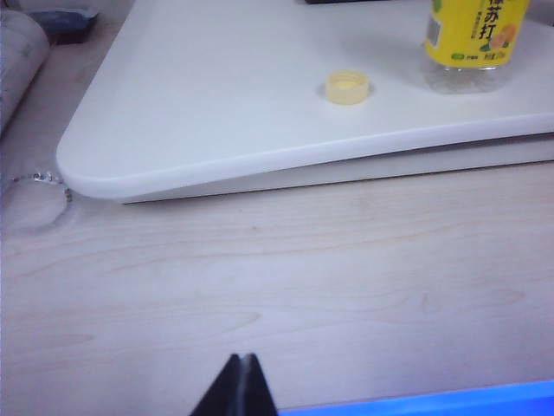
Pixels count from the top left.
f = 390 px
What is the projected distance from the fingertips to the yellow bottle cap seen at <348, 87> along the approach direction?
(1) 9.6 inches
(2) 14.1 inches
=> (1)
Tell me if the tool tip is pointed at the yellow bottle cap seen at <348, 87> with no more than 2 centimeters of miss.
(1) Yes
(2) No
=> (2)
